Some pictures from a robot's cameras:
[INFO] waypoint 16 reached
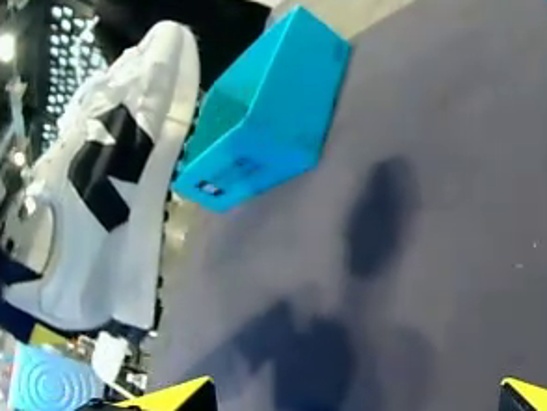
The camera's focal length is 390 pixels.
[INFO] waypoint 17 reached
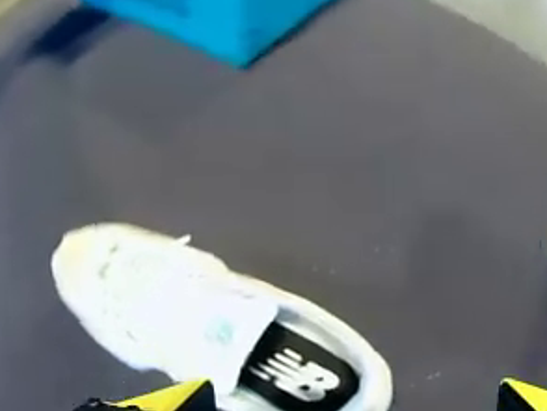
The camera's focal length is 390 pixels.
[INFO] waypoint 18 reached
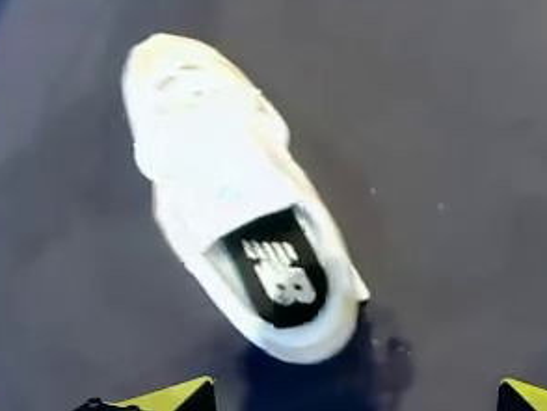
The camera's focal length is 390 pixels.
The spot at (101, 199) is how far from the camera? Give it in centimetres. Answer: about 33.8 cm
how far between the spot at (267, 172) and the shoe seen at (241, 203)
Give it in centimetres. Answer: about 2.4 cm
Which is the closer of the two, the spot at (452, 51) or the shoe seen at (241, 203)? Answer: the shoe seen at (241, 203)
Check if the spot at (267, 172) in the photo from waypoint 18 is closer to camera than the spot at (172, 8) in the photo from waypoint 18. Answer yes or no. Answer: yes
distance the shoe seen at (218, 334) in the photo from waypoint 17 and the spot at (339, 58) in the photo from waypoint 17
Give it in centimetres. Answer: about 38.0 cm
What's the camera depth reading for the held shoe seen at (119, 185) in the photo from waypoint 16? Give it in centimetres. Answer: about 27.9 cm
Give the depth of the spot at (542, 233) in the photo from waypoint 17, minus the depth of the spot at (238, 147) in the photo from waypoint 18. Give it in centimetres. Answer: 12.9 cm
